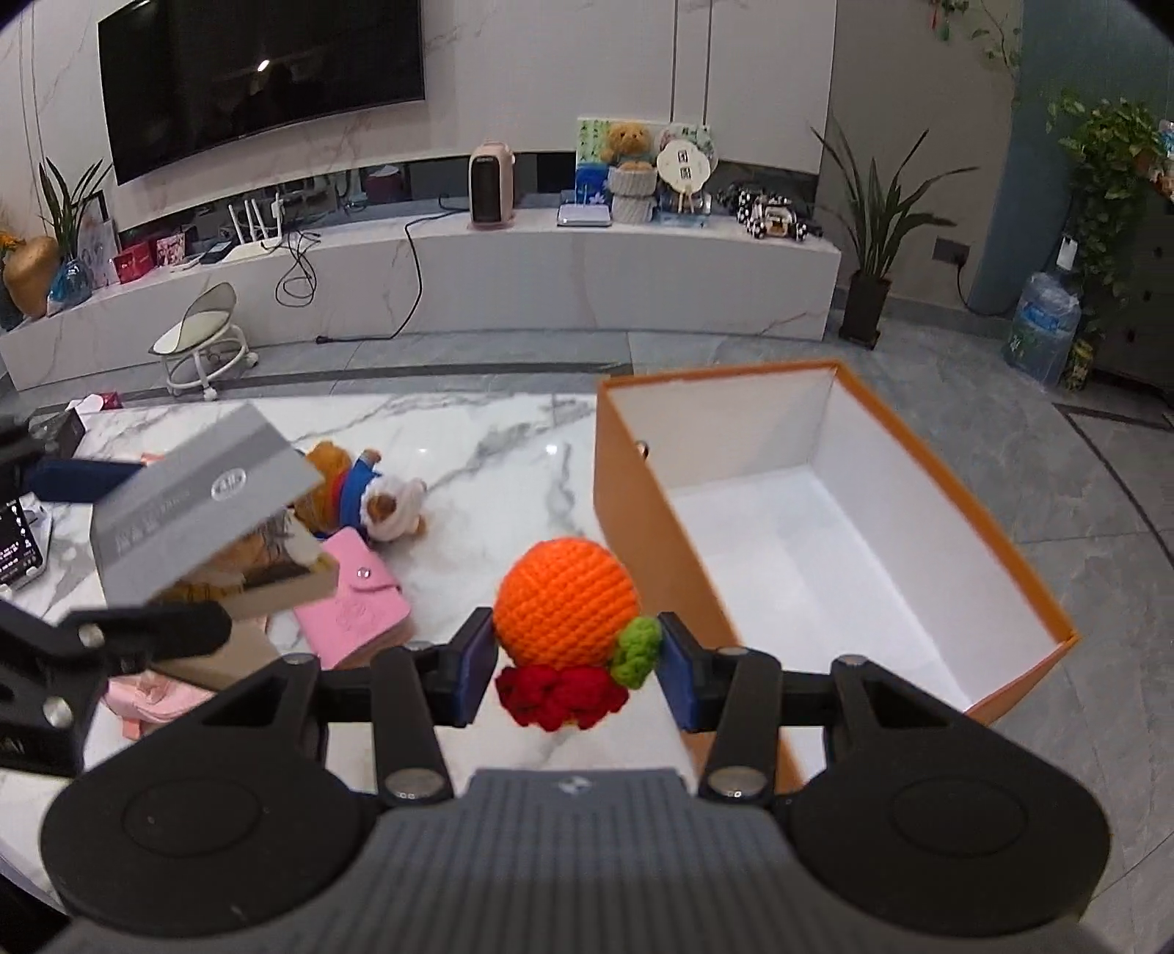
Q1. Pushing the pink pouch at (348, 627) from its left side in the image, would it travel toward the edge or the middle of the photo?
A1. the middle

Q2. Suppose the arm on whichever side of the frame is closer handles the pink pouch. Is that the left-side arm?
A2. yes

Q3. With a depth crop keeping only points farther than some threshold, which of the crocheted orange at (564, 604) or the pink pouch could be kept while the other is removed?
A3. the pink pouch

